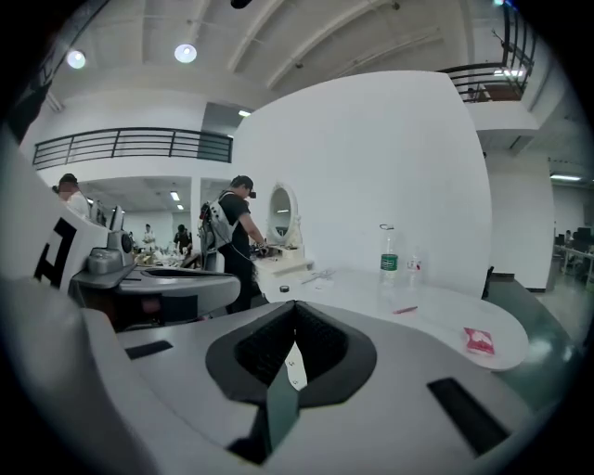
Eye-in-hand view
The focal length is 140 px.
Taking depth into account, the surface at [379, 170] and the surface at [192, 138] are 413 centimeters apart.
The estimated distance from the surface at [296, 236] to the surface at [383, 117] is 119 centimeters.
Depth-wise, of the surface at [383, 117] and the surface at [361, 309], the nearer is the surface at [361, 309].
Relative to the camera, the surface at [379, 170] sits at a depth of 74 centimeters.
